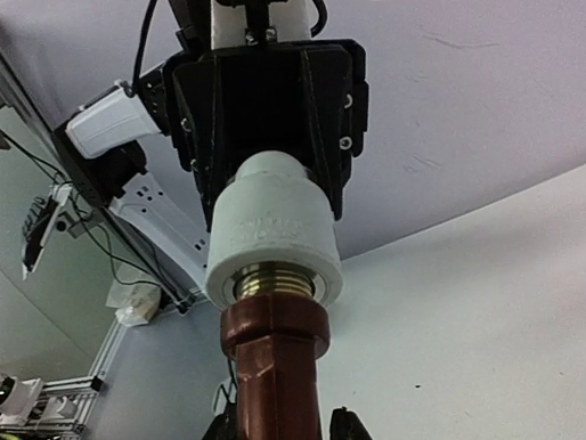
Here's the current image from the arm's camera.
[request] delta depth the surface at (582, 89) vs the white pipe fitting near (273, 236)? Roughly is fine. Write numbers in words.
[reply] Four hundred eight millimetres
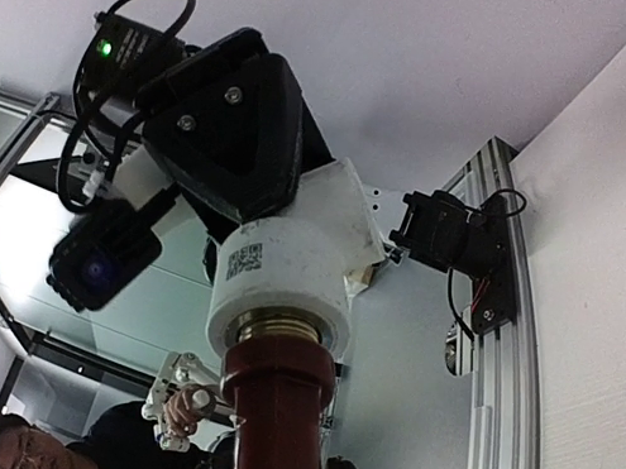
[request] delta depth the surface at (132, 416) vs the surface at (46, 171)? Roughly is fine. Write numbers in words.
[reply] Three hundred twenty-six millimetres
